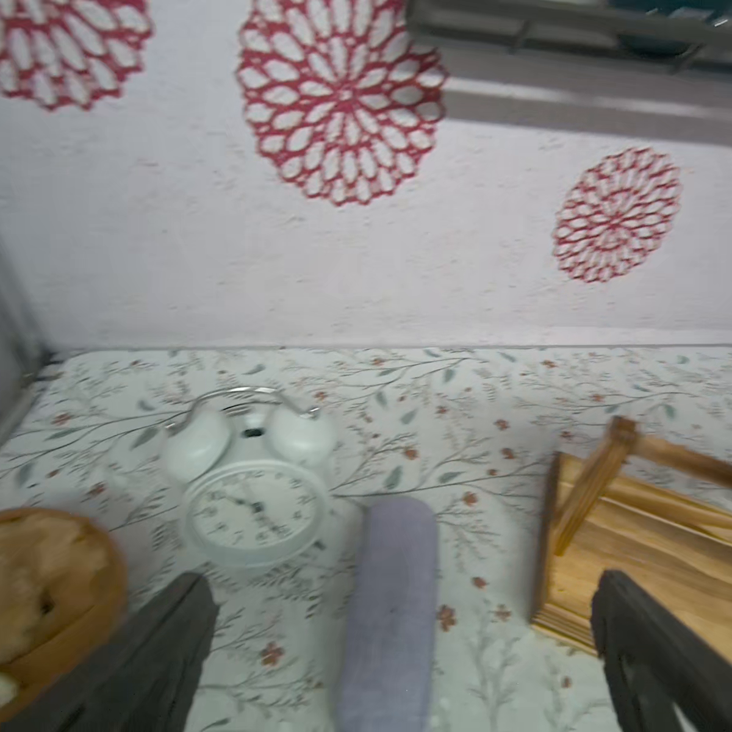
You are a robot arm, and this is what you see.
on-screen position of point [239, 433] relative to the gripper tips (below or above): Above
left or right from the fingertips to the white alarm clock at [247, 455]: Left
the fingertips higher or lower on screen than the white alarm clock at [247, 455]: Lower
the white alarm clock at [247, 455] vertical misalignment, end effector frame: Down 3.4 inches
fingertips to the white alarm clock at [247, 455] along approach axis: 6.1 inches
